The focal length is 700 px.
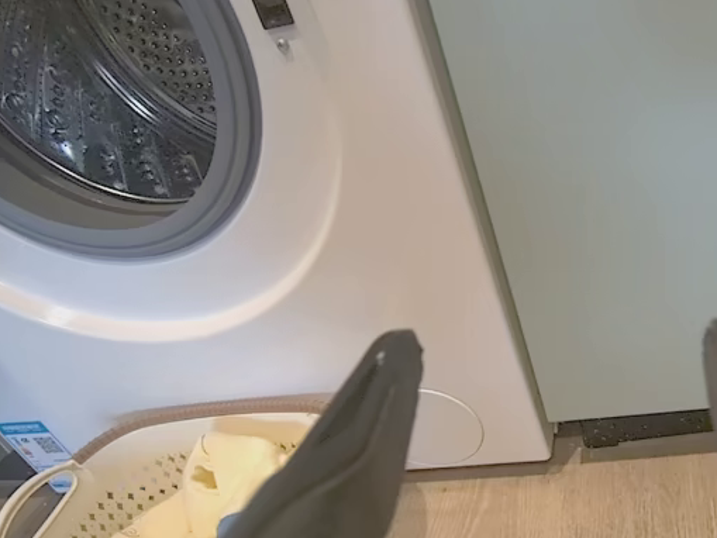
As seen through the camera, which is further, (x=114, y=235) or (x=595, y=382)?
(x=114, y=235)

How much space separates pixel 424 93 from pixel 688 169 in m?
0.190

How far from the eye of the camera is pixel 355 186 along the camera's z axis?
0.531 m

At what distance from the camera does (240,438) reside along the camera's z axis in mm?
681

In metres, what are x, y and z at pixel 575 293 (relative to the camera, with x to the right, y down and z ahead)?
(0.169, 0.021, 0.532)

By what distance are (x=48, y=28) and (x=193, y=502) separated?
16.85 inches

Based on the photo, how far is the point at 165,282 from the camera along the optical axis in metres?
0.675

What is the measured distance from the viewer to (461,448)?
68.2 centimetres

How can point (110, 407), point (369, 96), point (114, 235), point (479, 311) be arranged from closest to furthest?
point (369, 96) → point (479, 311) → point (114, 235) → point (110, 407)

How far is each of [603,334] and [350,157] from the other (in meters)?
0.247

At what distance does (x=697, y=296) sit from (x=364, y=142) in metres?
0.281

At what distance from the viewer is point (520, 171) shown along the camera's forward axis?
483mm

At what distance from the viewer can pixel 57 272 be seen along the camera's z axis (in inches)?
27.66

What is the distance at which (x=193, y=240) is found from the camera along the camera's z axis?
639mm

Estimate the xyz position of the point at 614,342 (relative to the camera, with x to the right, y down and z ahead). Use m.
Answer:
(0.210, 0.064, 0.551)

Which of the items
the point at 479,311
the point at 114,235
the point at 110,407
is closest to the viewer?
the point at 479,311

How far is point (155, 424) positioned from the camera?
0.749 m

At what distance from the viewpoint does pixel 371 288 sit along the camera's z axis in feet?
1.926

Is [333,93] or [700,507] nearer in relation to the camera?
[333,93]

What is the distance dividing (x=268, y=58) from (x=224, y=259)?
7.62 inches

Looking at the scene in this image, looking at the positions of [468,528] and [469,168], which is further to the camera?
[468,528]

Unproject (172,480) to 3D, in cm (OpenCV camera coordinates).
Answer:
(-17.8, 21.1, 76.6)

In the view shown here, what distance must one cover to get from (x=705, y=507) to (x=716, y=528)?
0.076 ft
